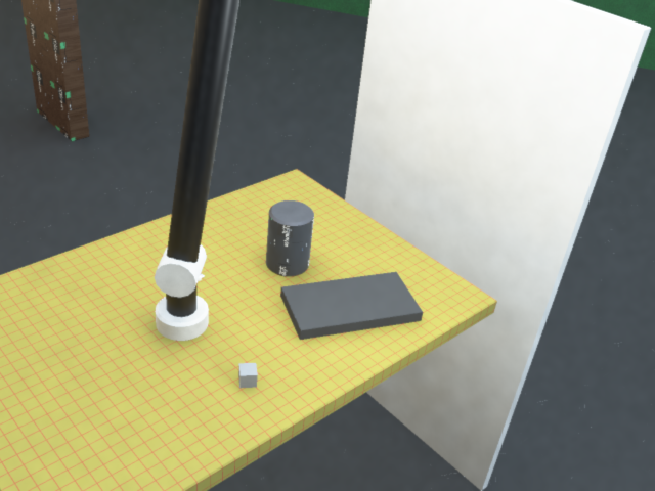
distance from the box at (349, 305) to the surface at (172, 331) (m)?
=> 0.278
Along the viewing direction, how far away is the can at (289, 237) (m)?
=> 1.193
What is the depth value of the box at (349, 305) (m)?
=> 1.169
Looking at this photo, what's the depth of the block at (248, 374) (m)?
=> 1.020
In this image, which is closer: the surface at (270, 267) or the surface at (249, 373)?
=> surface at (249, 373)
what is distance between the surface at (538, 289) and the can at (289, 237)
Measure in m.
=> 0.505
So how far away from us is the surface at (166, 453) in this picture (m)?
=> 0.928
